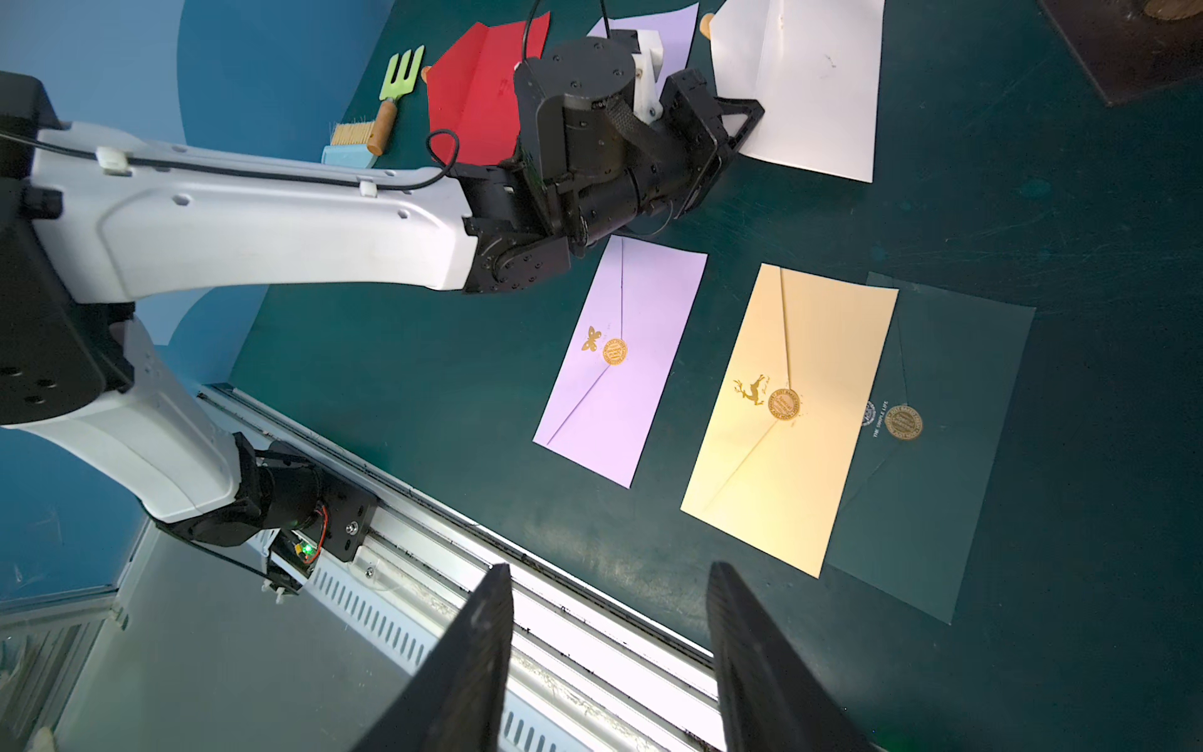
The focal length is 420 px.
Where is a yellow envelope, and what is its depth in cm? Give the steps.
Position in the image: (819, 351)
Edges: (749, 544), (824, 278)
Size in pixels = sqrt((824 - 749)**2 + (544 - 278)**2) = 276 px
Actual size ~ 22.0 cm
Depth = focal length * actual size / size in pixels = 420 * 22.0 / 276 = 33.5 cm
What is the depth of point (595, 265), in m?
0.455
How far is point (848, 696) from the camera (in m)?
0.296
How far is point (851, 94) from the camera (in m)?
0.404
